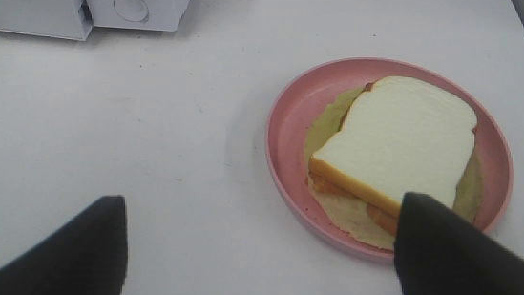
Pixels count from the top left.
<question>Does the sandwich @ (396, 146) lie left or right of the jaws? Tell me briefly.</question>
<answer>Right, no doubt.</answer>
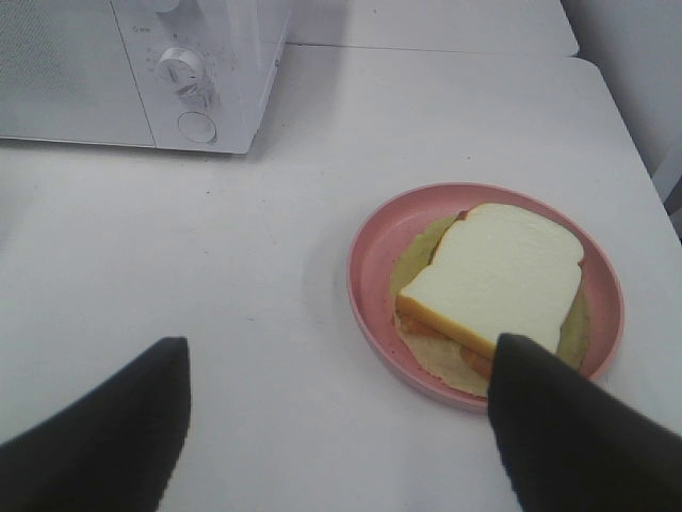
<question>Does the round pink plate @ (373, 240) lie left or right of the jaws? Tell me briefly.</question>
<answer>Right, no doubt.</answer>
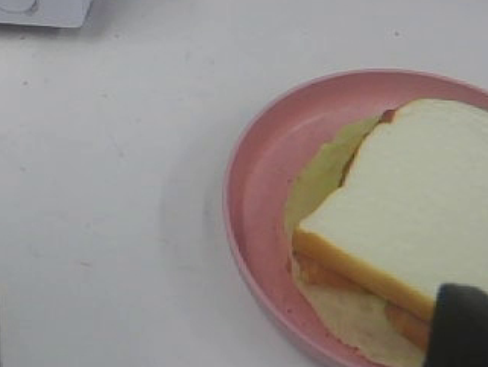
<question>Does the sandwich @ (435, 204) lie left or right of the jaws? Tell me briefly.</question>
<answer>Right, no doubt.</answer>
